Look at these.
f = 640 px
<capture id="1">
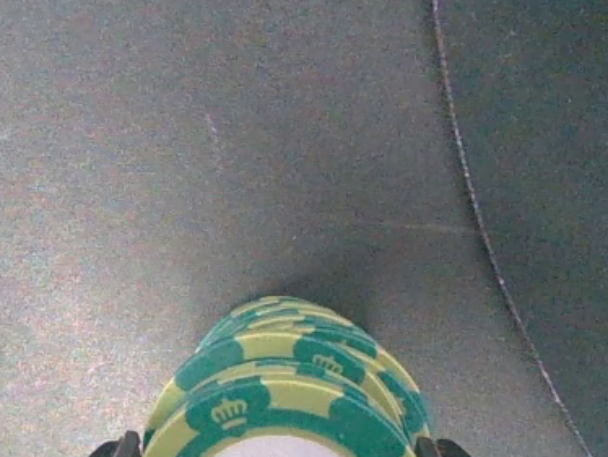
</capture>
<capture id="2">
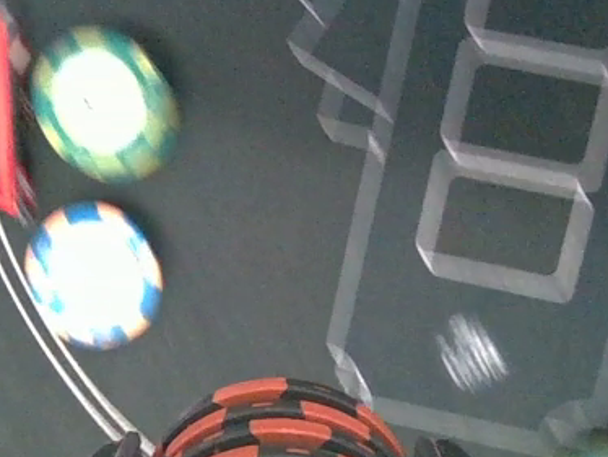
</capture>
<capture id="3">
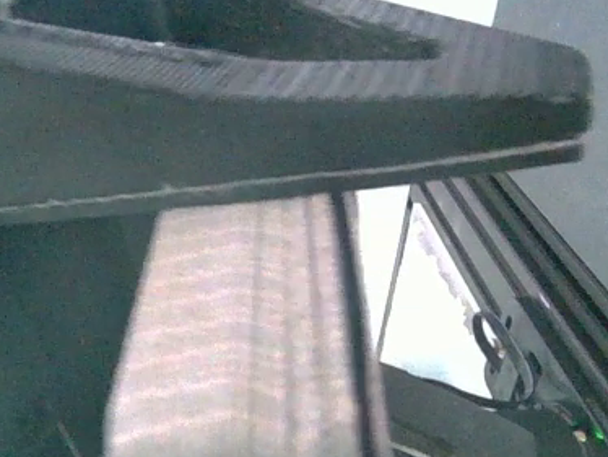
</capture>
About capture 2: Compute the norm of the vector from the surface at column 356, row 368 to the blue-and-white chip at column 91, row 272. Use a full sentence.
Measured point to point, the surface at column 356, row 368 and the blue-and-white chip at column 91, row 272 are 3.6 inches apart.
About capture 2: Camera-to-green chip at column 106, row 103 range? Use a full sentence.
The camera depth at the green chip at column 106, row 103 is 7.5 inches.
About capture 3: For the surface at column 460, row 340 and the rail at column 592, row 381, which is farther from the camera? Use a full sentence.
Looking at the surface at column 460, row 340 and the rail at column 592, row 381, the one further back is the surface at column 460, row 340.
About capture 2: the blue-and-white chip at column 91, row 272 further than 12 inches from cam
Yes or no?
No.
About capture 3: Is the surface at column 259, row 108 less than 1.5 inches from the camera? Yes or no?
No.
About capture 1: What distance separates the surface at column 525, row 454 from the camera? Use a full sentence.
The camera depth at the surface at column 525, row 454 is 5.9 inches.
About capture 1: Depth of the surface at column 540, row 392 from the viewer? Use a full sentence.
Relative to the camera, the surface at column 540, row 392 sits at a depth of 5.9 inches.
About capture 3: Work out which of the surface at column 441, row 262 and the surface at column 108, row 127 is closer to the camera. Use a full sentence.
Of the surface at column 441, row 262 and the surface at column 108, row 127, nearest the camera position is the surface at column 108, row 127.
